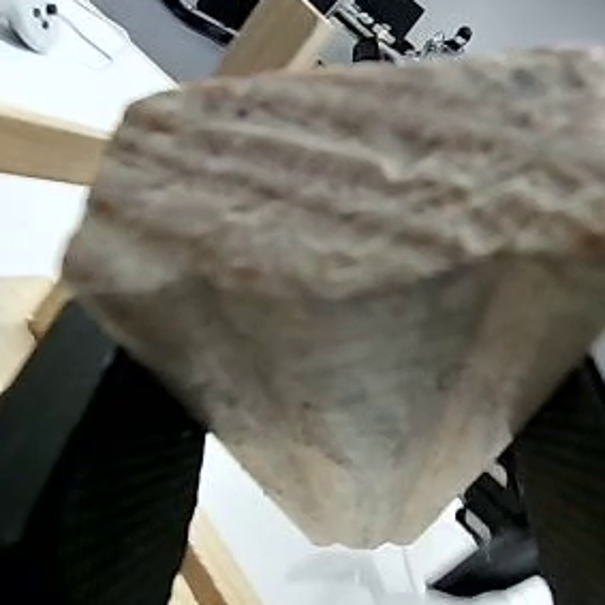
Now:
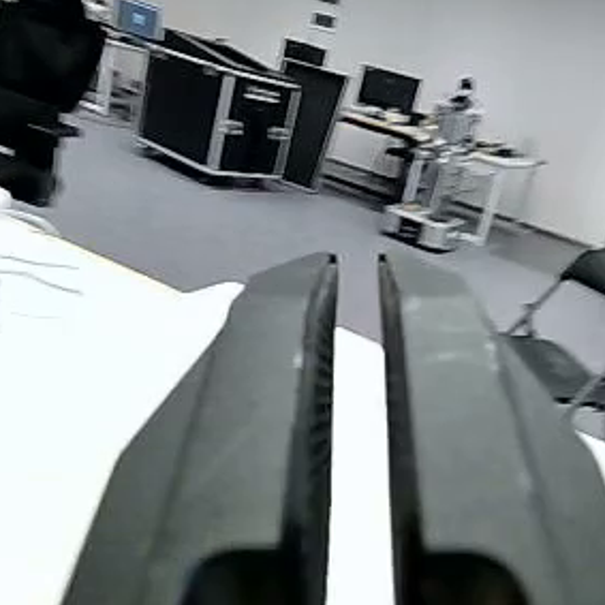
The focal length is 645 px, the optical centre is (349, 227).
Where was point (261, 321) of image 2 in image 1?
moved
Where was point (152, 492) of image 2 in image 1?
on the gripper
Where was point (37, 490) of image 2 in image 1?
hidden
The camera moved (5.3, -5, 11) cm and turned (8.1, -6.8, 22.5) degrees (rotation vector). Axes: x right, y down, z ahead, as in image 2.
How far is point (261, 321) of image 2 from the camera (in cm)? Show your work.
In image 1: it moved, so can't triangulate
Estimated depth: about 7.7 cm
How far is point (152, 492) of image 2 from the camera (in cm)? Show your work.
In image 1: it moves with the camera, so can't triangulate
Estimated depth: about 5.8 cm
